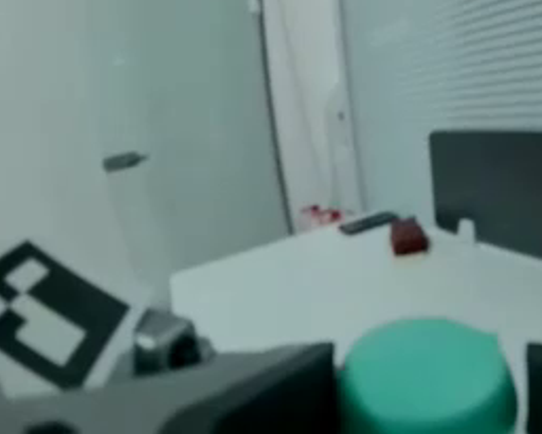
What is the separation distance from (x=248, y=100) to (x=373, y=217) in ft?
4.013

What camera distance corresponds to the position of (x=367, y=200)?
1.029 meters

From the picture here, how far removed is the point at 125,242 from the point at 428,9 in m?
1.768

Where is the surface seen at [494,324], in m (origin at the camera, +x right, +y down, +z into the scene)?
(0.292, 0.162, 0.355)

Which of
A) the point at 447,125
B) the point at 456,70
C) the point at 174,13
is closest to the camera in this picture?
the point at 456,70

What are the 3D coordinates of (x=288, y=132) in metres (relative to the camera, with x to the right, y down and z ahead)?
(0.103, -0.576, 2.202)

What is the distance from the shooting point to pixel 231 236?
1948mm

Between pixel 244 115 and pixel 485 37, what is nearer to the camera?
pixel 485 37

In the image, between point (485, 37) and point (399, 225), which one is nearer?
point (485, 37)

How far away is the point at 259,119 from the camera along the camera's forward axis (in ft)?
6.119

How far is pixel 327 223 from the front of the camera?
192.5cm

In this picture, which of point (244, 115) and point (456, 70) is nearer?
point (456, 70)

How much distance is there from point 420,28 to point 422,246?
518mm

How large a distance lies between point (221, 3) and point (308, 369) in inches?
79.50

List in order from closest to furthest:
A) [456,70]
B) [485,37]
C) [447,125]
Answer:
[485,37]
[456,70]
[447,125]

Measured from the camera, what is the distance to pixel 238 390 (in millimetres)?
69

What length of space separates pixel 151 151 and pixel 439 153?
60.12 inches

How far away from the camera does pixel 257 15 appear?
1.729 m

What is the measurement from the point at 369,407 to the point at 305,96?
2.308 m

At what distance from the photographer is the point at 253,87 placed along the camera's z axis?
1.816 meters

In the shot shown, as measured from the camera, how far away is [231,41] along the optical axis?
173.3 cm

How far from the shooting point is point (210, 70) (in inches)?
68.51

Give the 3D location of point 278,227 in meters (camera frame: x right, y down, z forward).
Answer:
(0.042, 0.064, 2.012)
